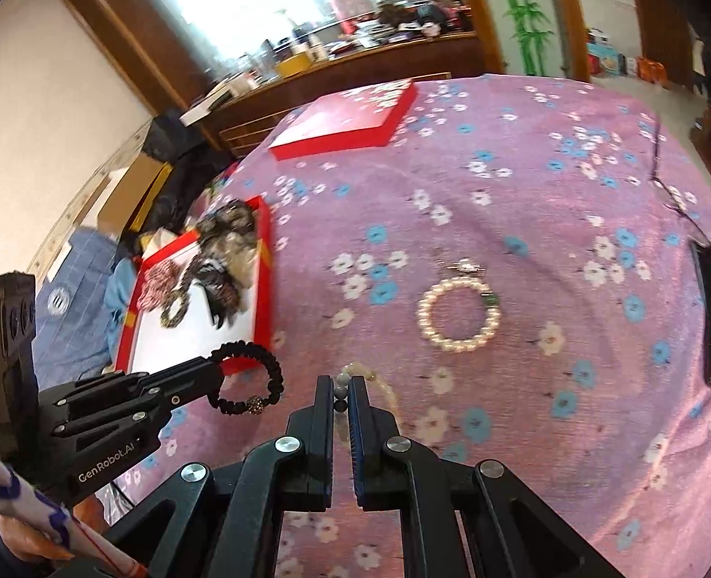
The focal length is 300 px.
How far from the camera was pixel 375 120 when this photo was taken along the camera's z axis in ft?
1.396

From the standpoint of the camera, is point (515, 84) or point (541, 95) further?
point (515, 84)

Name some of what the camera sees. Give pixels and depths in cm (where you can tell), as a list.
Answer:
- pale bracelet [370, 377]
- red tray [264, 281]: 32.4 cm

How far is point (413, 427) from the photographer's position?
0.199 metres

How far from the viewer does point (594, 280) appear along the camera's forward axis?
0.204 m

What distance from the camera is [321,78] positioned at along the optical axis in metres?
0.738

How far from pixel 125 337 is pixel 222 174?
1.009 meters

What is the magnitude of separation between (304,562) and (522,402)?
0.199 metres

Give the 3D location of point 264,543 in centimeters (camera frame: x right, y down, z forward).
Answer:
(-1.7, 5.0, 4.2)

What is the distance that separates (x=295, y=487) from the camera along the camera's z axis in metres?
0.064

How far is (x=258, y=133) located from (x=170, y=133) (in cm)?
49.3

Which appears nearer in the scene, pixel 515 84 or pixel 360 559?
pixel 360 559

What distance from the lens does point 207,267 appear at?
0.338m

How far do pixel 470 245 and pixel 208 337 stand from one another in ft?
0.984

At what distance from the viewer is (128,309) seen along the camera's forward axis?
0.382 meters

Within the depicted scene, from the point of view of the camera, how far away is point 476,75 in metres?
0.610

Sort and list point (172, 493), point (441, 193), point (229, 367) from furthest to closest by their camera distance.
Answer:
point (441, 193) → point (229, 367) → point (172, 493)

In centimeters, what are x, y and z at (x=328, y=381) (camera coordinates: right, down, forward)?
(-1.0, 3.6, 11.3)
